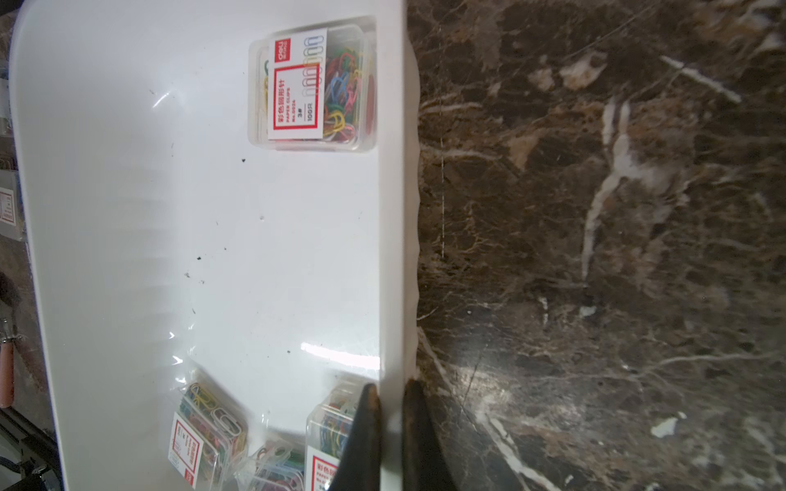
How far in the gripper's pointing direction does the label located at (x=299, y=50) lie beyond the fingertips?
approximately 97 mm

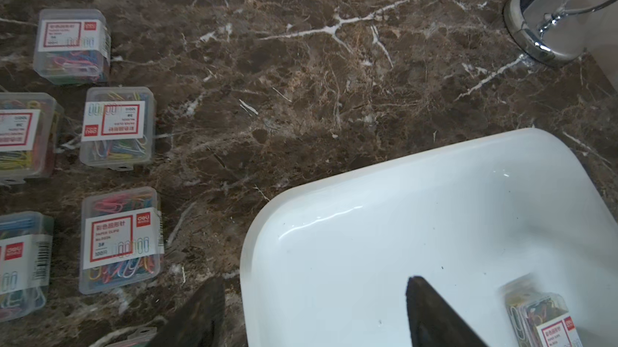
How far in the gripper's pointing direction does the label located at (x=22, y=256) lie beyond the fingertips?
approximately 64 mm

